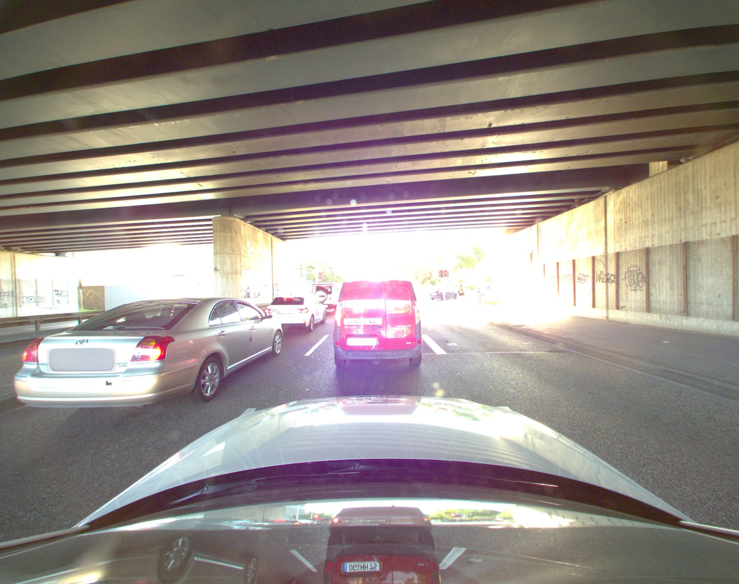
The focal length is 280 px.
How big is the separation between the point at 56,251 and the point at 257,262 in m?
20.7

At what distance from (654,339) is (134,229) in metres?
23.6

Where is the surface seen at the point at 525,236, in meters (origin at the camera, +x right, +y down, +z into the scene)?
(8.60, -3.01, 15.78)

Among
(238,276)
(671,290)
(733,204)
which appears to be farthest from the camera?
(238,276)

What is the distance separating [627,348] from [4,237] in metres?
30.4

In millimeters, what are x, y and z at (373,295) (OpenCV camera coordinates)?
(-29, 101, 5249)

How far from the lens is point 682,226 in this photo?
25.2ft

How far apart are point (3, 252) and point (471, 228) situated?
106ft

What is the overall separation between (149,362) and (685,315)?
11954mm

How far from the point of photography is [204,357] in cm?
374

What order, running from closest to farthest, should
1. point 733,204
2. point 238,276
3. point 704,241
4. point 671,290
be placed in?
point 733,204, point 704,241, point 671,290, point 238,276

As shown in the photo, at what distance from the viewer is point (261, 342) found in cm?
556

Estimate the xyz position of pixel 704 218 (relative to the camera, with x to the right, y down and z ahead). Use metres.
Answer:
(8.50, -1.83, 7.14)

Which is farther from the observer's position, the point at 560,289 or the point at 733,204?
the point at 560,289

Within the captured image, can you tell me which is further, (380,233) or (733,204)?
(380,233)

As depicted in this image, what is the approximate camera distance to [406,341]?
5.23 m

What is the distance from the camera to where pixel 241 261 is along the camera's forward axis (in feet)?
42.5

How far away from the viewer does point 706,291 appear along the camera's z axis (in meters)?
7.15

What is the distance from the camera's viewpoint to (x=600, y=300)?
34.7 ft

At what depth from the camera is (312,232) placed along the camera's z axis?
17.7 metres

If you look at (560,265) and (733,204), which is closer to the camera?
(733,204)

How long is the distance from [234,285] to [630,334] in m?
14.2

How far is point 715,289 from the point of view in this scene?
6.93 metres
